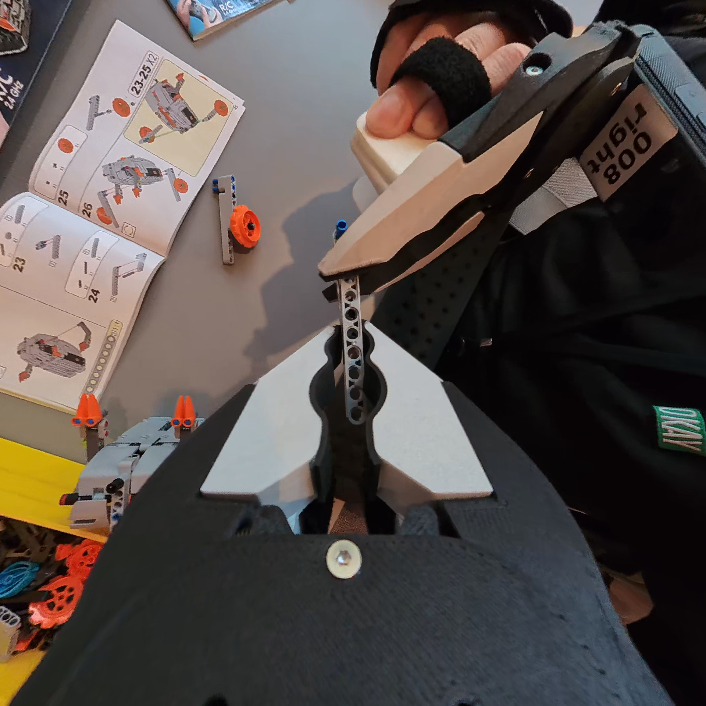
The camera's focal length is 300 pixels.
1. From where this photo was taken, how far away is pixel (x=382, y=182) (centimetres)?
12.3
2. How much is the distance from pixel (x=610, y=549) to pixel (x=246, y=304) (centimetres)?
51.9
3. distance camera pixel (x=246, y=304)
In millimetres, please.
331
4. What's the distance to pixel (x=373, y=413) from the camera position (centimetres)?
8.5
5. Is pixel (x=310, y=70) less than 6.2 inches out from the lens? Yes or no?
no
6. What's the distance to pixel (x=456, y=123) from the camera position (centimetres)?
11.7
